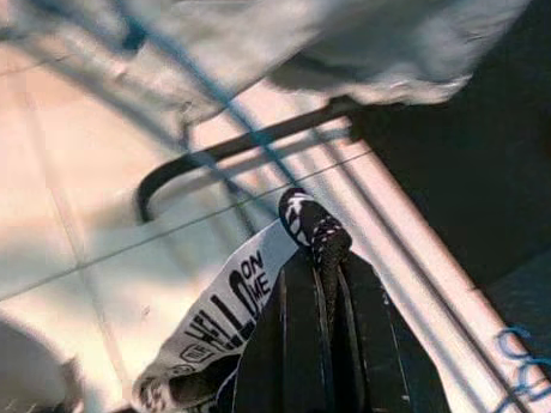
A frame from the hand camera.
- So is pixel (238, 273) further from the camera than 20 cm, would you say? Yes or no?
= No
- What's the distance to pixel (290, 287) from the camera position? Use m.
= 0.085
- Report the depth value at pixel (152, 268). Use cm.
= 85.3
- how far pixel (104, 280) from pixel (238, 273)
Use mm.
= 772
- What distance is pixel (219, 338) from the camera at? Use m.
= 0.146
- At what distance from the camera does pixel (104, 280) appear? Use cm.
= 83.9
